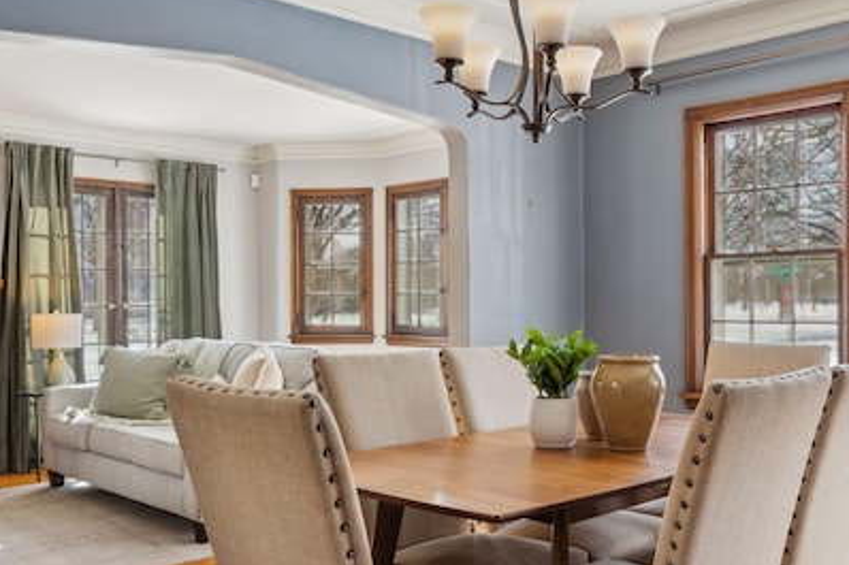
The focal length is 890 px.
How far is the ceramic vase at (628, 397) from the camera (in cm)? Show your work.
Edges: (628, 354), (628, 452)
Real size ~ 27.0 cm
Size in the image = 452 - 354 = 98 px
Depth = focal length * real size / size in the image = 890 * 27.0 / 98 = 245.2 cm
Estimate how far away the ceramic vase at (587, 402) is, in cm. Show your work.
Edges: (582, 371), (591, 441)
Real size ~ 21.6 cm
Size in the image = sqrt((591 - 582)**2 + (441 - 371)**2) = 71 px
Depth = focal length * real size / size in the image = 890 * 21.6 / 71 = 270.8 cm
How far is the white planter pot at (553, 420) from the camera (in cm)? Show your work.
Edges: (553, 397), (553, 449)
Real size ~ 14.6 cm
Size in the image = 449 - 397 = 52 px
Depth = focal length * real size / size in the image = 890 * 14.6 / 52 = 249.9 cm
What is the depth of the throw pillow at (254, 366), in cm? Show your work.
Edges: (232, 378), (284, 378)
Real size ~ 27.3 cm
Size in the image = 284 - 232 = 52 px
Depth = focal length * real size / size in the image = 890 * 27.3 / 52 = 467.2 cm
